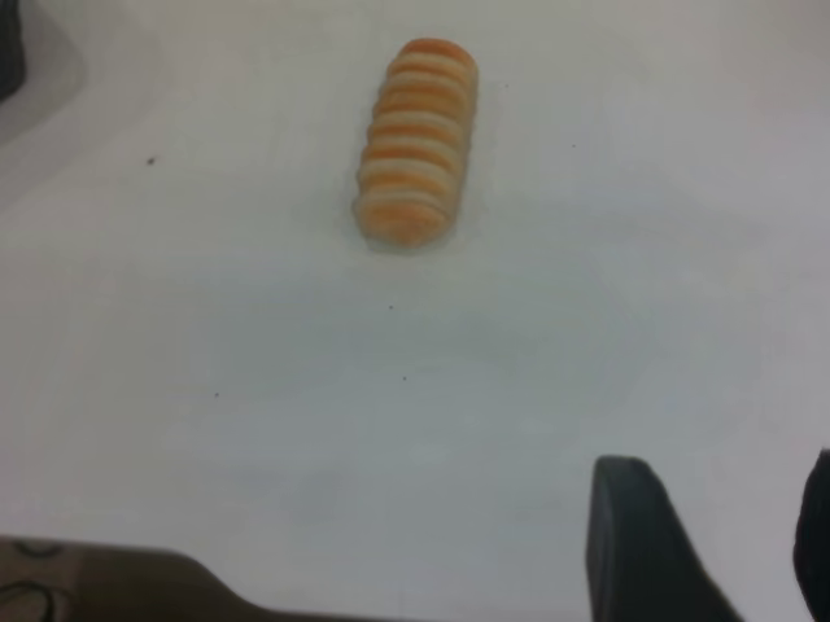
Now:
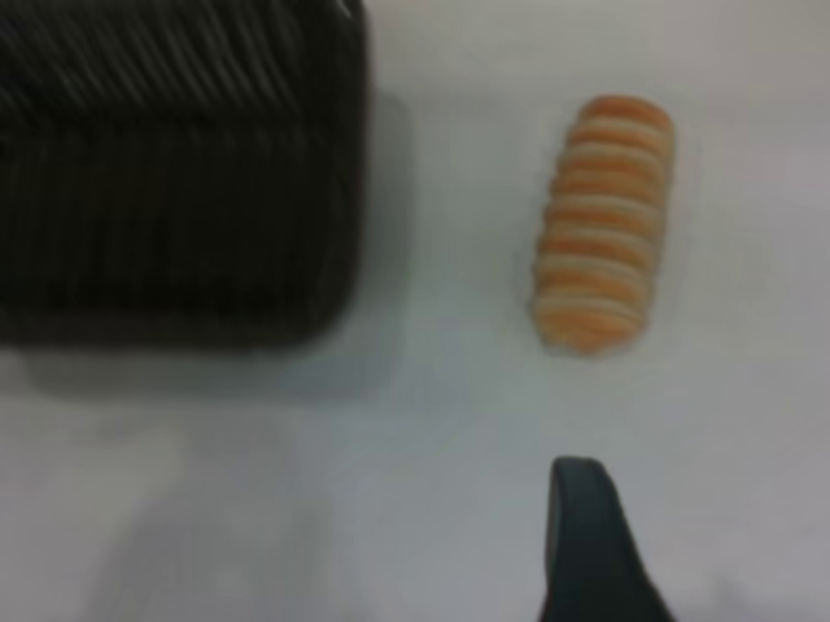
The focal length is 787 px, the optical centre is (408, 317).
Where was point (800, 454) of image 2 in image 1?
[581, 323]
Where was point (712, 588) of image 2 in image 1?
[512, 432]
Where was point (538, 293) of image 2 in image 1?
[361, 194]
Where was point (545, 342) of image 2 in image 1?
[371, 242]
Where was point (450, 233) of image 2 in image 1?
[287, 156]
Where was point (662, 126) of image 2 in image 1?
[466, 63]
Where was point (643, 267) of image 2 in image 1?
[452, 171]
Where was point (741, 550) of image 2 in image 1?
[534, 400]
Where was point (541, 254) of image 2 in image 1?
[363, 162]
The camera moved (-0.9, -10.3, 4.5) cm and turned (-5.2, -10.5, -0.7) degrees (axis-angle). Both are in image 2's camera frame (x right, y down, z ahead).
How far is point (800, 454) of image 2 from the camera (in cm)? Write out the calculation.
Match in image 1: (581, 323)
Lens distortion: small
With the camera's turn undone = (581, 323) rotated by (5.2, 10.5, 0.7) degrees = (742, 253)
Disparity in y = 253 - 454 = -201 px
Pixels from centre = 253 - 317 = -64 px
Depth = (focal length * move down - pixels from centre * move ahead) / disparity = (787 * (-10.3) - (-64) * 4.5) / (-201) = (-8106.1 - (-288)) / (-201) = -7818.1 / (-201) = 38.9 cm
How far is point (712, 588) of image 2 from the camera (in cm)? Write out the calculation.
Match in image 1: (512, 432)
Lens distortion: small
With the camera's turn undone = (512, 432) rotated by (5.2, 10.5, 0.7) degrees = (661, 365)
Disparity in y = 365 - 588 = -223 px
Pixels from centre = 365 - 317 = 48 px
Depth = (focal length * move down - pixels from centre * move ahead) / disparity = (787 * (-10.3) - 48 * 4.5) / (-223) = (-8106.1 - 216) / (-223) = -8322.1 / (-223) = 37.3 cm
